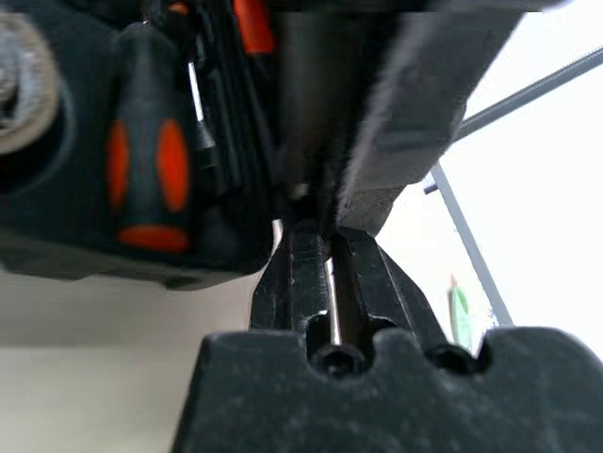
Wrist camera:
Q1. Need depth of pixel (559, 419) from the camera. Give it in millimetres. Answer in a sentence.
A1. The z-distance from the camera to pixel (559, 419) is 43 millimetres.

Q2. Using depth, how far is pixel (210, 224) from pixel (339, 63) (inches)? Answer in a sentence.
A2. As the crow flies, pixel (210, 224) to pixel (339, 63) is 3.1 inches.

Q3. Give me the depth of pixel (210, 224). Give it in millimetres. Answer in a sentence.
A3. The estimated depth of pixel (210, 224) from the camera is 131 millimetres.

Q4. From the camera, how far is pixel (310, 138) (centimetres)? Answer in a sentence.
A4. From where the picture was taken, pixel (310, 138) is about 7.8 centimetres away.

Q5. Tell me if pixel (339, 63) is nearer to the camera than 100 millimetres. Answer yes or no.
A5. Yes

